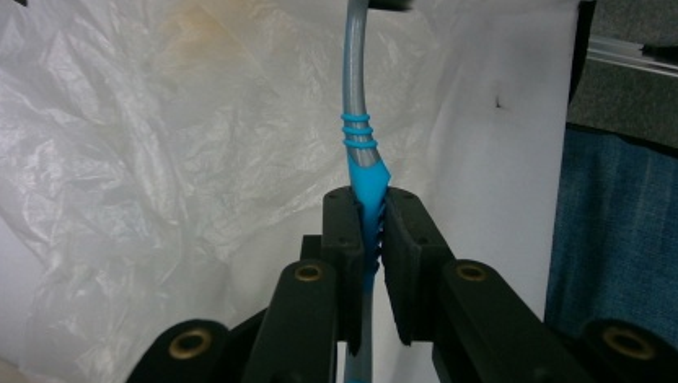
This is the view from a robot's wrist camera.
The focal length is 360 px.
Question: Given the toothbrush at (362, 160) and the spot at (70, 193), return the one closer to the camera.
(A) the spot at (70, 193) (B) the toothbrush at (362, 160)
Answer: (B) the toothbrush at (362, 160)

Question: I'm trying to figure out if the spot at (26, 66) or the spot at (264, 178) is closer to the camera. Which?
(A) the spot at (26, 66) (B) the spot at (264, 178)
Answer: (B) the spot at (264, 178)

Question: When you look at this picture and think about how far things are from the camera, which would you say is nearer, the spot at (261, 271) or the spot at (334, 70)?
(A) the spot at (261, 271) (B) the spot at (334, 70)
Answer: (A) the spot at (261, 271)

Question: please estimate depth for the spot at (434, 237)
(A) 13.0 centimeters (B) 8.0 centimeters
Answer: (B) 8.0 centimeters

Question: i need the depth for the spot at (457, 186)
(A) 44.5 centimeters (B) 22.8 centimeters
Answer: (B) 22.8 centimeters

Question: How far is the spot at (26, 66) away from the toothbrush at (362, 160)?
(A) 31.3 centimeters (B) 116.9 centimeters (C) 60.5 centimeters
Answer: (A) 31.3 centimeters

